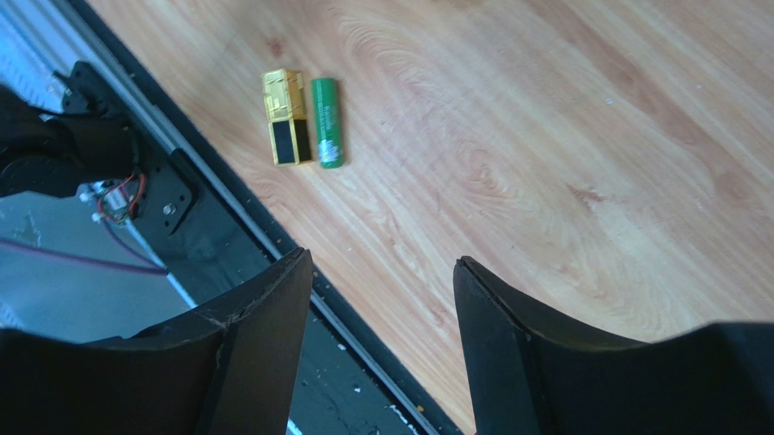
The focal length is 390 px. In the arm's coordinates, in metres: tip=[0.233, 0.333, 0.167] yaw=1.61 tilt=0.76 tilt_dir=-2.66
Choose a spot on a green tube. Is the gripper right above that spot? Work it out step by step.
Green tube: at (323, 85)
Where the gripper would land: (461, 198)
Gap right in the picture ~ -0.103 m
Gap up in the picture ~ 0.084 m
Picture right, in the arm's axes = (cos(yaw), sin(yaw)) = (cos(1.61), sin(1.61)) = (-0.039, 0.999)
Picture up, in the arm's axes = (-sin(yaw), cos(yaw)) = (-0.999, -0.039)
Move = gap right * picture right + gap up * picture up = -0.103 * (-0.039, 0.999) + 0.084 * (-0.999, -0.039) = (-0.080, -0.106) m
Goal = tip + move = (0.233, 0.333) + (-0.080, -0.106) = (0.153, 0.227) m
Distance to move = sqrt((-0.080)**2 + (-0.106)**2) = 0.133 m
Lined up (within 0.02 m)? 0.133 >= 0.02, so no
